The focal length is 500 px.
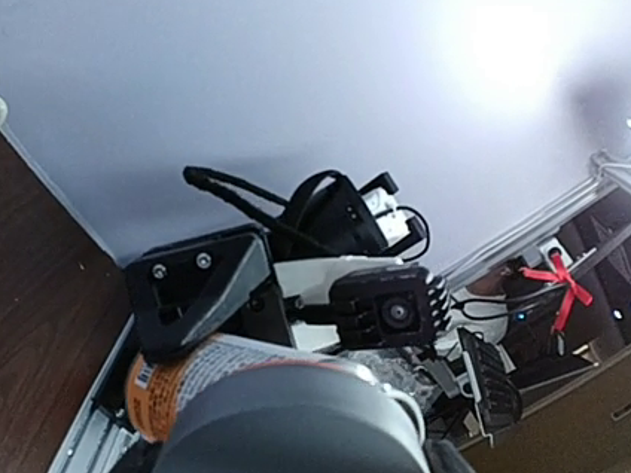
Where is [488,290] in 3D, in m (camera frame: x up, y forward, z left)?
(-0.093, 0.810, -0.292)

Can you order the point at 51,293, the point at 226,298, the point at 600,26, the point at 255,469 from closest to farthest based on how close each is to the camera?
the point at 255,469 < the point at 226,298 < the point at 51,293 < the point at 600,26

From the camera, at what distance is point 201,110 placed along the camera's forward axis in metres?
0.705

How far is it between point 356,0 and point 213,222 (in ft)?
1.316

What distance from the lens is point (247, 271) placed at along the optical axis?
20.4 cm

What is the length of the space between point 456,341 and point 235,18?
2.030 ft

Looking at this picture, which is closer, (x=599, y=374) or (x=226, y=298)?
(x=226, y=298)

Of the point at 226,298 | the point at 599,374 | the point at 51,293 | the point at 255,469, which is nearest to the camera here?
the point at 255,469

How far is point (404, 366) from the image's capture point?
0.915m

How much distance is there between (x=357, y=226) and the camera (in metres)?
0.303

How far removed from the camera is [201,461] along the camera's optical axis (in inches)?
2.96

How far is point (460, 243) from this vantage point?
2.595 ft

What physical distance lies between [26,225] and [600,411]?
2879 mm

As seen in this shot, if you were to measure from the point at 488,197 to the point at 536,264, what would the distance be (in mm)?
143

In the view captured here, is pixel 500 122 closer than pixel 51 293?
No

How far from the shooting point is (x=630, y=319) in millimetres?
3886

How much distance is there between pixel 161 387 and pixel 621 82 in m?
0.798

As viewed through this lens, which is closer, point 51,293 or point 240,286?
point 240,286

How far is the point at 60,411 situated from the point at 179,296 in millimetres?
418

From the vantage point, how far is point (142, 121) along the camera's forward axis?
2.334 ft

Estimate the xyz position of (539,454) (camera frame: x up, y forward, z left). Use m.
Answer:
(-1.249, 2.504, -1.287)

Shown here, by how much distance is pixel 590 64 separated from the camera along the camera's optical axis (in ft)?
2.169

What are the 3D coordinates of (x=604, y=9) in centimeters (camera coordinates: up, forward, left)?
(33.6, 62.4, -44.6)
